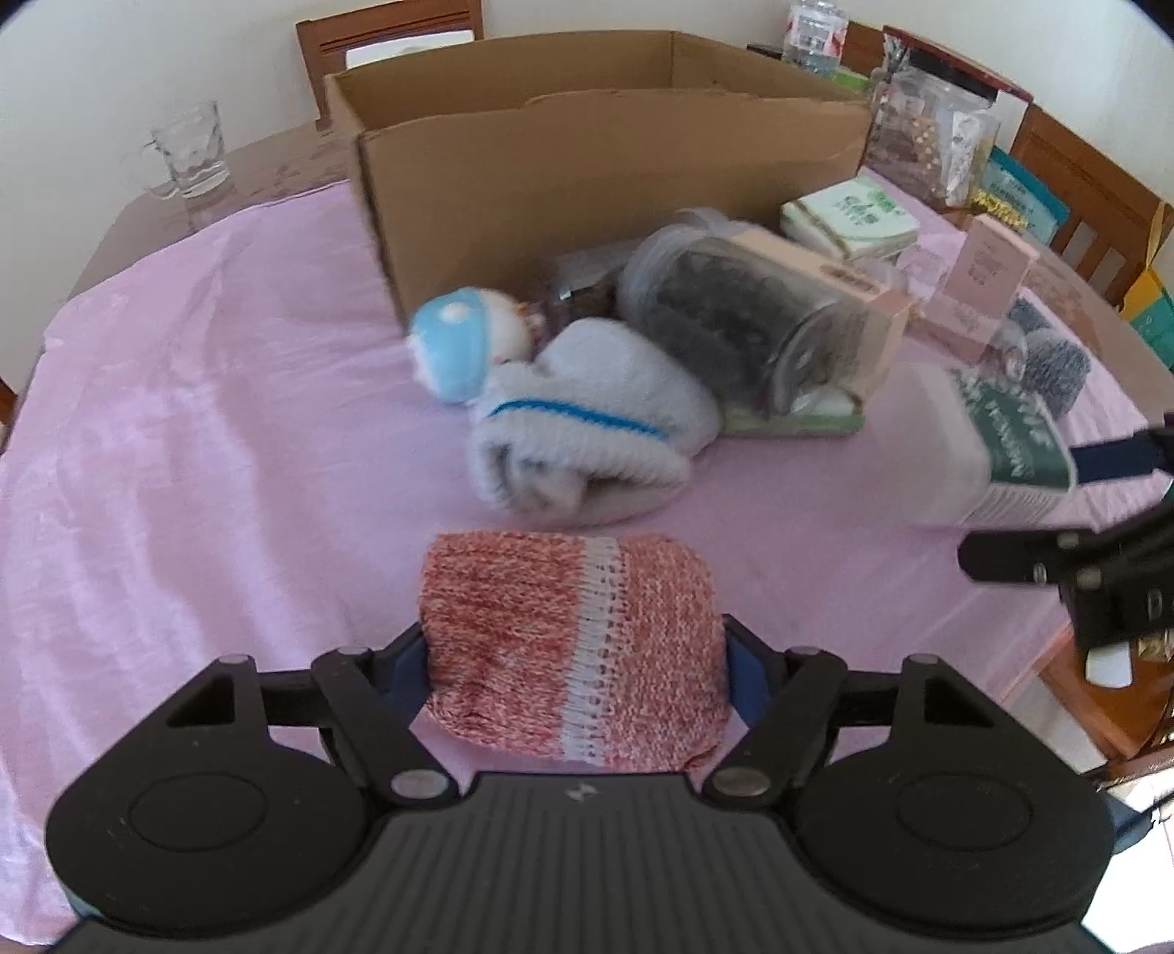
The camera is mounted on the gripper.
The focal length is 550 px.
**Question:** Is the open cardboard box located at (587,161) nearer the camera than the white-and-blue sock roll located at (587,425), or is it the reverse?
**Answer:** The white-and-blue sock roll

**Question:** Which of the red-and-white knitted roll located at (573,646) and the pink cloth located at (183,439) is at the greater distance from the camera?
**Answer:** The pink cloth

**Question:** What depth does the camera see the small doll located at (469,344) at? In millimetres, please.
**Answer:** Approximately 193 millimetres

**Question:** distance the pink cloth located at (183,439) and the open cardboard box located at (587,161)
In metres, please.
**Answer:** Approximately 0.224 metres

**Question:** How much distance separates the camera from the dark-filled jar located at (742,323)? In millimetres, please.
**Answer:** Approximately 165 millimetres

